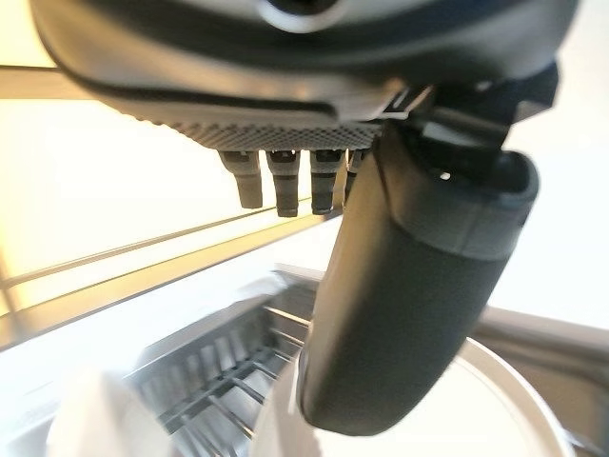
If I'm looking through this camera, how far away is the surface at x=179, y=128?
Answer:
about 67 mm
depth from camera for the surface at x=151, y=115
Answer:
about 59 mm
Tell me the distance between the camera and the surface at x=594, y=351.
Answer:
about 194 mm
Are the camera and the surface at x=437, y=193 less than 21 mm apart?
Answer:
no
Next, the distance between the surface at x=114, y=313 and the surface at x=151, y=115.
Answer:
about 345 mm
